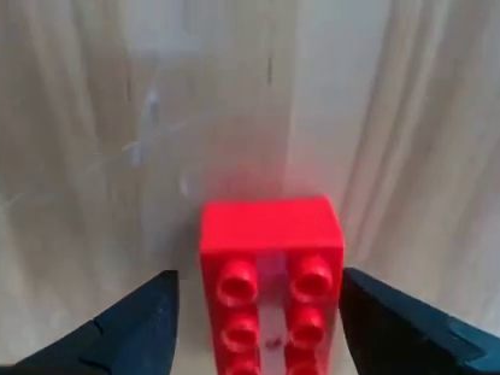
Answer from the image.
Q1. Measure how far the oblong red block near (269,303) is from the gripper's fingertips. [centimetres]
A1. approx 1.4 cm

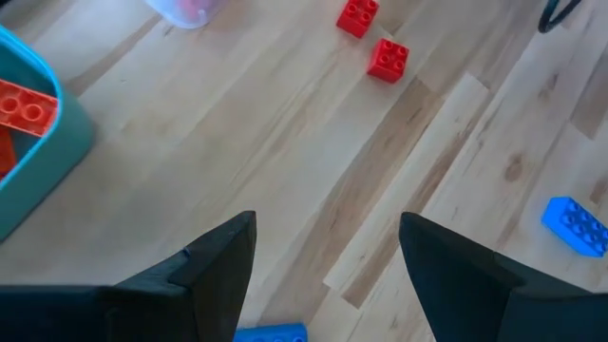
Q2. Measure how far the orange block near (24,106) is from the gripper's fingertips. [centimetres]
A2. approx 27.2 cm

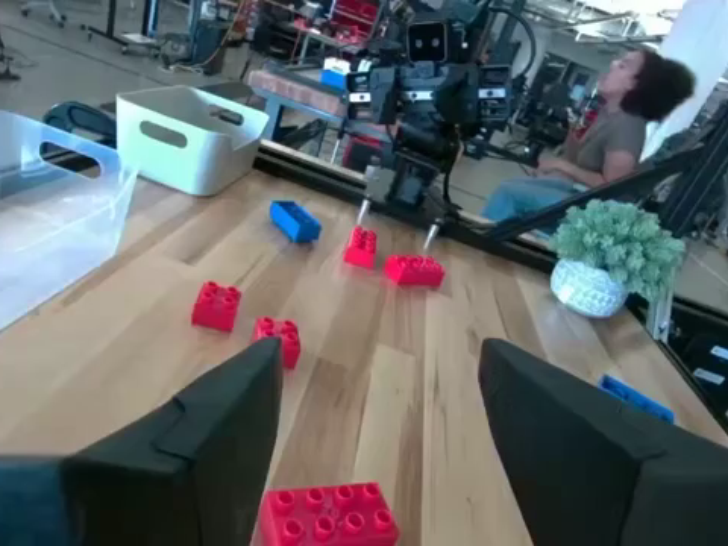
Q3. Measure how far the red block near (329,513) is from the gripper's fingertips. [centimetres]
A3. approx 17.2 cm

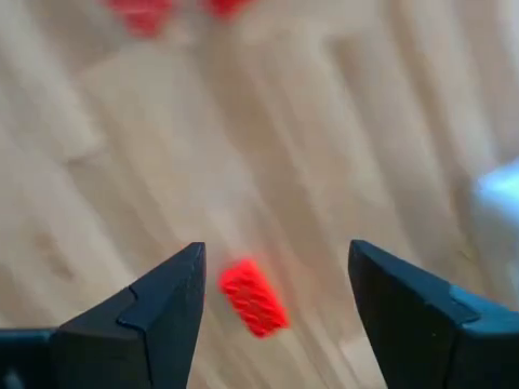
Q4. Measure how far the red block is from the gripper's fingertips. [centimetres]
A4. approx 19.3 cm

